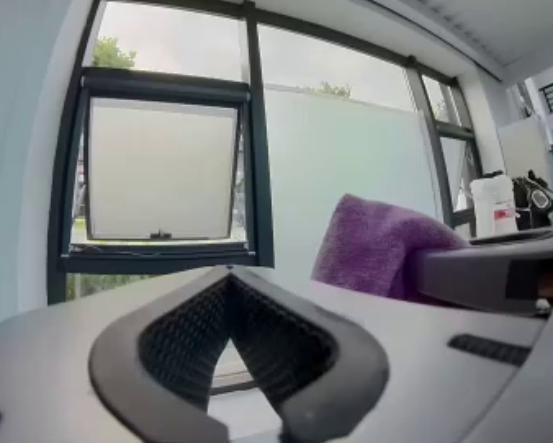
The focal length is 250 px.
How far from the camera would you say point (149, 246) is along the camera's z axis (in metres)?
0.935

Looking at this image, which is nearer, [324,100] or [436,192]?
[324,100]

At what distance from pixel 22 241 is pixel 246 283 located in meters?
0.854

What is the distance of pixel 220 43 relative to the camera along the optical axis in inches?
44.65

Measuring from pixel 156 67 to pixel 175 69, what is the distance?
105mm

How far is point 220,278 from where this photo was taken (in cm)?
10.2

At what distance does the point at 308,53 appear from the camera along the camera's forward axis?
4.660ft

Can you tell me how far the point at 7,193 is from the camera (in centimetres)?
48.0

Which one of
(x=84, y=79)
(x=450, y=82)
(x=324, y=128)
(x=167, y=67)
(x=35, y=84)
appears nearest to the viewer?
(x=35, y=84)

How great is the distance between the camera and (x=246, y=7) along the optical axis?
110.4 cm

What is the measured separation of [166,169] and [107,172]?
30.4cm

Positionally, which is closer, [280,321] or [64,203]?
[280,321]

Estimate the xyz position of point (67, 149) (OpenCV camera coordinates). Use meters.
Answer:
(-0.831, -0.243, 0.743)

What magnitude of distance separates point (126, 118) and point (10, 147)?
596 millimetres

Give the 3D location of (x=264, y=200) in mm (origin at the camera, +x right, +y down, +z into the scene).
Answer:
(-54, -95, 1129)

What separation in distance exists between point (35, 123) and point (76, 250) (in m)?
0.509

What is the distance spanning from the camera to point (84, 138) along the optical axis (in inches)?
35.76

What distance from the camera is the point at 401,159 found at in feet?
5.906

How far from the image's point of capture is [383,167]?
5.556ft

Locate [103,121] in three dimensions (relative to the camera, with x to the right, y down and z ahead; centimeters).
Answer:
(-82.5, -44.3, 92.9)

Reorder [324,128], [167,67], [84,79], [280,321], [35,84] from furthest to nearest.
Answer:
1. [324,128]
2. [167,67]
3. [84,79]
4. [35,84]
5. [280,321]

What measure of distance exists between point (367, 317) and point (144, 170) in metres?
1.270
